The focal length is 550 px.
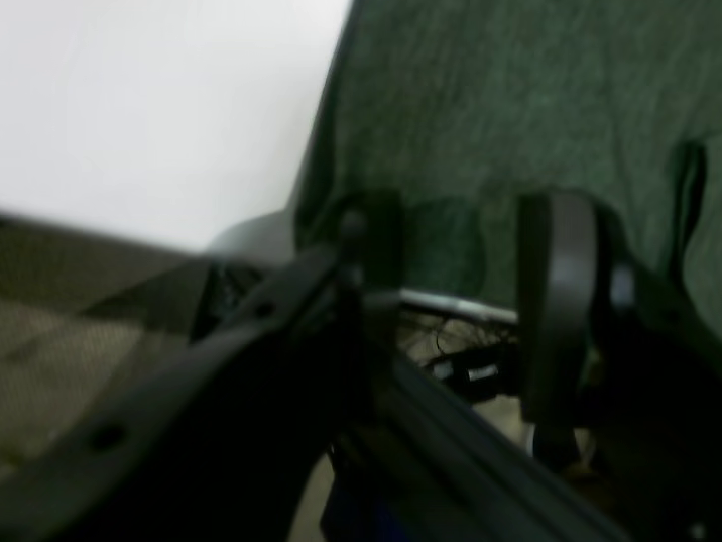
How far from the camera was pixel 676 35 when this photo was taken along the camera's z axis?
143 millimetres

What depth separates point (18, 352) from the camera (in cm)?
80.3

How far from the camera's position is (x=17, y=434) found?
0.82 meters

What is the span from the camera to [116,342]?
33.09 inches

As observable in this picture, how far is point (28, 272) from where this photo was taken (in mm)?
785

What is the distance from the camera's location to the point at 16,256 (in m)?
0.78

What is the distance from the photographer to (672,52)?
0.14m

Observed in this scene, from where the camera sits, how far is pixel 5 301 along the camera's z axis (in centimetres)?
78.4

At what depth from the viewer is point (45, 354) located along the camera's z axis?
2.670 feet
